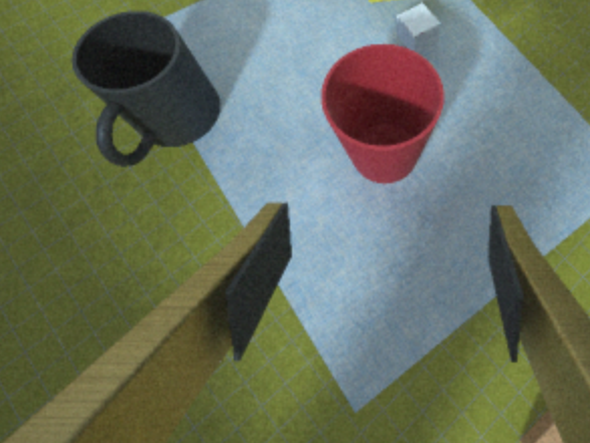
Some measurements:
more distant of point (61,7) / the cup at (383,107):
Point (61,7).
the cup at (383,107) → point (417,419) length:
24.5 cm.
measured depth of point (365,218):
40.8 cm.
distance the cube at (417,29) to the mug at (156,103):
23.1 cm.
